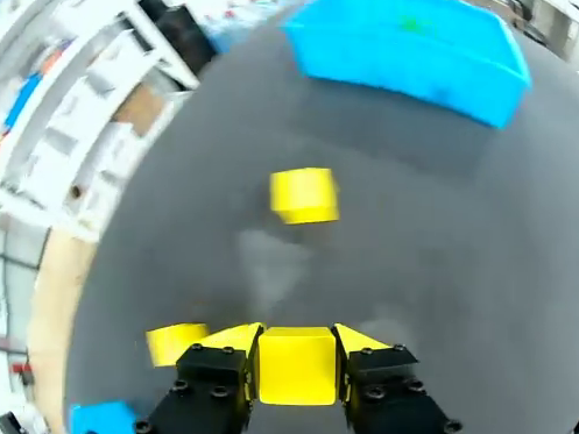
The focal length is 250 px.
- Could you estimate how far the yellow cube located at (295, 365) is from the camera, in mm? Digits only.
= 90
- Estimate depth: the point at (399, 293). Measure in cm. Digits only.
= 15.3
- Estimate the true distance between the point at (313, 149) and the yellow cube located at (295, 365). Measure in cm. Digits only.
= 17.6
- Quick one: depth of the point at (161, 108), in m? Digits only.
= 1.318
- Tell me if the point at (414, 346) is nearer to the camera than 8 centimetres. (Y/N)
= N
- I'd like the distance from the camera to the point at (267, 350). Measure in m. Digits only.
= 0.093
